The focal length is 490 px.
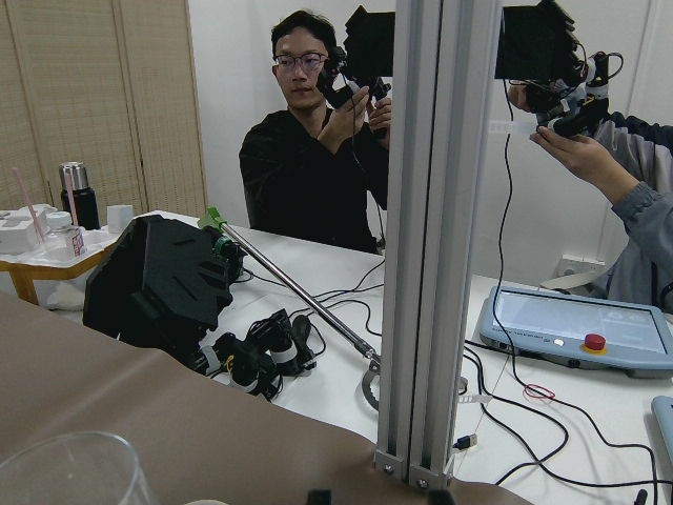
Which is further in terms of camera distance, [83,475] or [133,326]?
[133,326]

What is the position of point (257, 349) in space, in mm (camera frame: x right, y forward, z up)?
(-109, 656, -133)

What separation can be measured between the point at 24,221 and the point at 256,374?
0.617 metres

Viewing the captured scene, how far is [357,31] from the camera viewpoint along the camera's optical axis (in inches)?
39.01

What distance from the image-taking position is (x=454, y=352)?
371 mm

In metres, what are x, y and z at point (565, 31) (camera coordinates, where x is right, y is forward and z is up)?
(0.380, 0.811, 0.368)

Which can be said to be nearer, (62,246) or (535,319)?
(535,319)

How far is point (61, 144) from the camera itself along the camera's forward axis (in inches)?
72.60

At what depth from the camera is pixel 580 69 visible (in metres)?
0.844

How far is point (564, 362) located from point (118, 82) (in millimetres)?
1962

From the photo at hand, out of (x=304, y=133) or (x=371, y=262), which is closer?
(x=371, y=262)

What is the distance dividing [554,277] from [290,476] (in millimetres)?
2082

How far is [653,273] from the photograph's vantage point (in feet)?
3.635

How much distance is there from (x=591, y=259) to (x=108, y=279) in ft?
6.637

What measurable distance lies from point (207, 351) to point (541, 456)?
487 millimetres

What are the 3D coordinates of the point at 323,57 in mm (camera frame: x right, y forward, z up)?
(-38, 1278, 509)

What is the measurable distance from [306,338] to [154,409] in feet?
1.066

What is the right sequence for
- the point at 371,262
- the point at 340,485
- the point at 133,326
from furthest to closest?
1. the point at 371,262
2. the point at 133,326
3. the point at 340,485

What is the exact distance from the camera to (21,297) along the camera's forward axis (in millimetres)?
913

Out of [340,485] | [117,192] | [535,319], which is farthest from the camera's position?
[117,192]

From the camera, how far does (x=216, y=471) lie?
44.7 cm

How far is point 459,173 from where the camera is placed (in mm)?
322

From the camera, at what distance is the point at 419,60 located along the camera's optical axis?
312 millimetres
